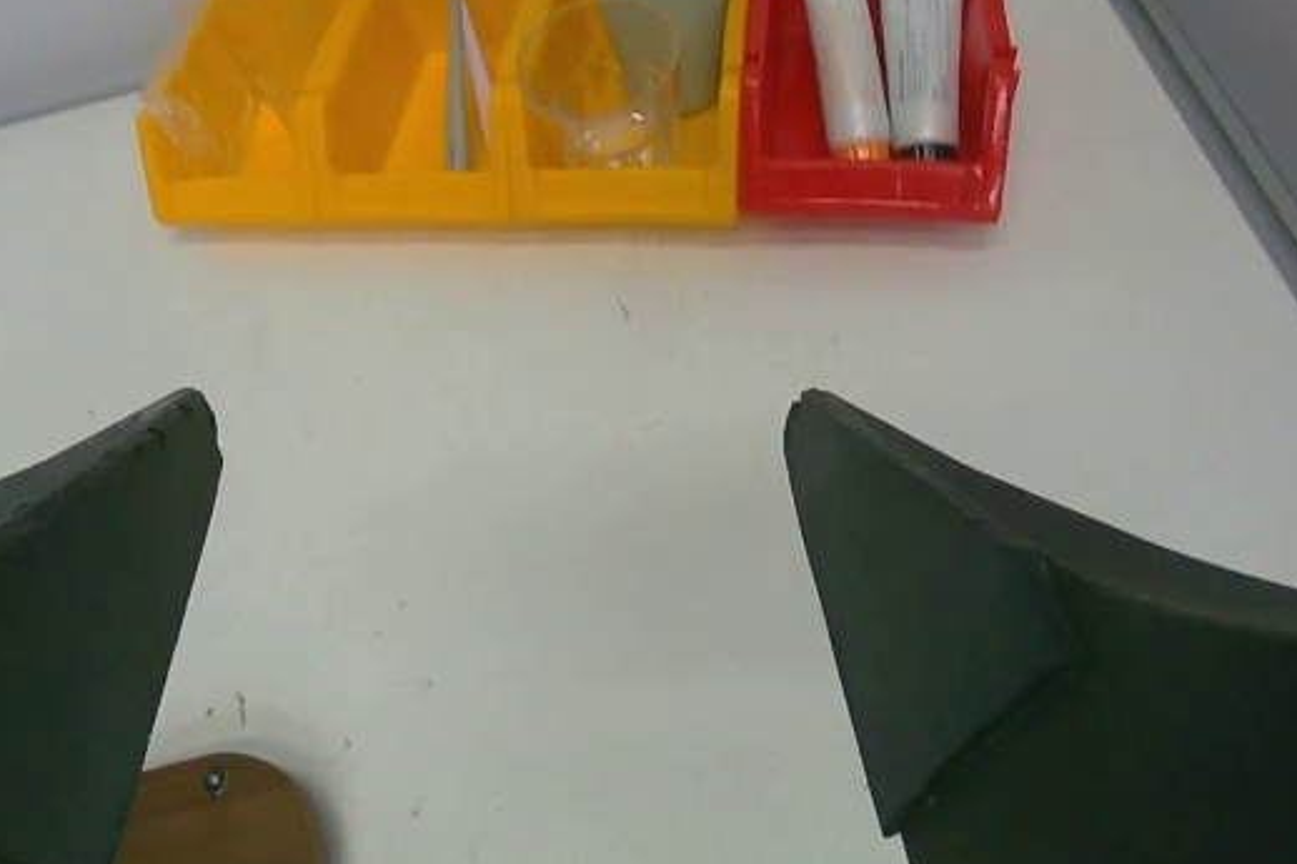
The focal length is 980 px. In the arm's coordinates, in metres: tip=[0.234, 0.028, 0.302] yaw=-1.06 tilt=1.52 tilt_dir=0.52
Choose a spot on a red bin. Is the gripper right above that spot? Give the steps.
Red bin: at (880, 16)
Spot straight below the gripper: (710, 774)
Gap right in the image: about 0.136 m
Gap up in the image: about 0.348 m
Image right, in the arm's axes = (cos(yaw), sin(yaw)) = (cos(-1.06), sin(-1.06)) = (0.489, -0.872)
Image up, in the arm's axes = (-sin(yaw), cos(yaw)) = (0.872, 0.489)
Move = gap right * image right + gap up * image up = 0.136 * (0.489, -0.872) + 0.348 * (0.872, 0.489) = (0.370, 0.052) m
New position = tip + move = (0.234, 0.028) + (0.370, 0.052) = (0.604, 0.080) m
Distance to move = sqrt(0.370^2 + 0.052^2) = 0.374 m
Lined up (within 0.02 m)? 0.374 >= 0.02, so no
